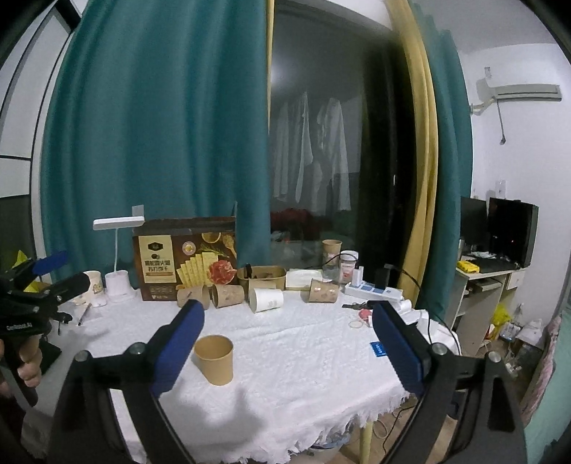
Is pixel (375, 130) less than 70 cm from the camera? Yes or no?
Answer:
No.
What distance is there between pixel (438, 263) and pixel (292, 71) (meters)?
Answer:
1.241 m or so.
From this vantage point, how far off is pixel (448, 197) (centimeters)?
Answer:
Pixel (448, 197) sits about 85.8 cm away.
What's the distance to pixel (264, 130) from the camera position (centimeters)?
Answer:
Its depth is about 66.2 cm.
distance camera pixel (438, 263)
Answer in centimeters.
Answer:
Maybe 91.5 cm.
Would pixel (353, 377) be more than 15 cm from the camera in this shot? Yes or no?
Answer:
Yes.
